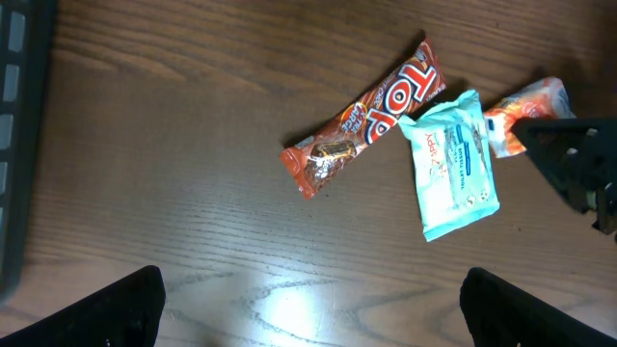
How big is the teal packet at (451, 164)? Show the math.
Real size: about 12.1 cm
Edge pixels: (438, 105), (465, 225)
Apparent size = sqrt((465 - 438)^2 + (225 - 105)^2) = 123 px
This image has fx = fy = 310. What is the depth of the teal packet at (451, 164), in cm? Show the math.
Depth = focal length * real size / apparent size = 310 * 12.1 / 123 = 30.5 cm
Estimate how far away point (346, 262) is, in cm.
32.4
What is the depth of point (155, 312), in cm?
9.2
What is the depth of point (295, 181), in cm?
30.7
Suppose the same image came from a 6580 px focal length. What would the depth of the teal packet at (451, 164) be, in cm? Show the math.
Depth = focal length * real size / apparent size = 6580 * 12.1 / 123 = 647.3 cm
